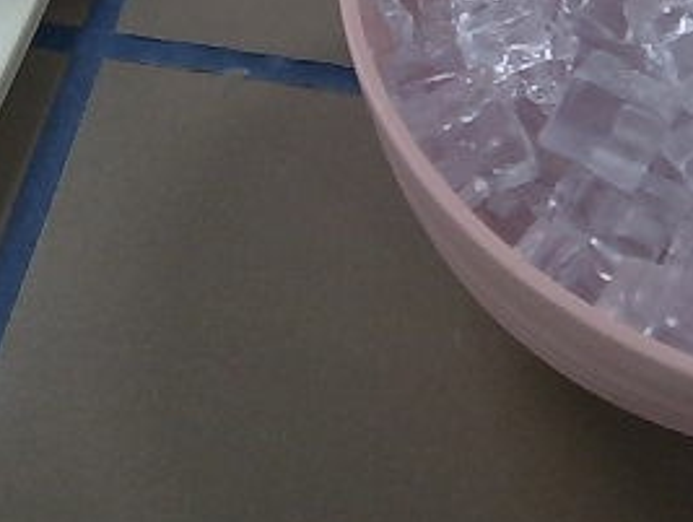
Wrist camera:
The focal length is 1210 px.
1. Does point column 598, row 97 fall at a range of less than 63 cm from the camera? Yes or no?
yes
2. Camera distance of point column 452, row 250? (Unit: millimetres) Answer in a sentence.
Looking through the camera, point column 452, row 250 is about 234 mm away.
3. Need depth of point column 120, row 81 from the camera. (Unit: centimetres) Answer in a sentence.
The distance between the lens and point column 120, row 81 is 34.6 cm.
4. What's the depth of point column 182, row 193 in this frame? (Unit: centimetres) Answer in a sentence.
From the lens, point column 182, row 193 is about 32.9 cm away.
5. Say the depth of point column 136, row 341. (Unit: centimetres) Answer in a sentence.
The z-distance from the camera to point column 136, row 341 is 30.8 cm.
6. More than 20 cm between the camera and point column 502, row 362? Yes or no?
yes
